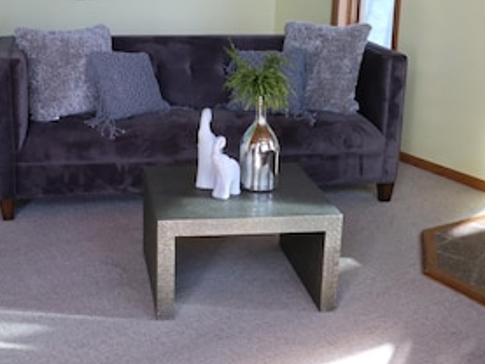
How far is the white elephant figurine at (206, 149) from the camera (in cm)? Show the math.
Edges: (207, 107), (204, 190)
Actual size ≈ 32.7 cm
Size in the image = sqrt((207 - 204)^2 + (190 - 107)^2) = 83 px
Focal length ≈ 860 px
Distance = focal length * actual size / size in the image = 860 * 32.7 / 83 = 338.8 cm
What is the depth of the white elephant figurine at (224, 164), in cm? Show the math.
Edges: (224, 137), (224, 200)
Actual size ≈ 24.3 cm
Size in the image = 200 - 137 = 63 px
Distance = focal length * actual size / size in the image = 860 * 24.3 / 63 = 331.7 cm
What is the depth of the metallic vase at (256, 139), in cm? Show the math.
Edges: (260, 97), (258, 193)
Actual size ≈ 37.8 cm
Size in the image = sqrt((260 - 258)^2 + (193 - 97)^2) = 96 px
Distance = focal length * actual size / size in the image = 860 * 37.8 / 96 = 338.6 cm
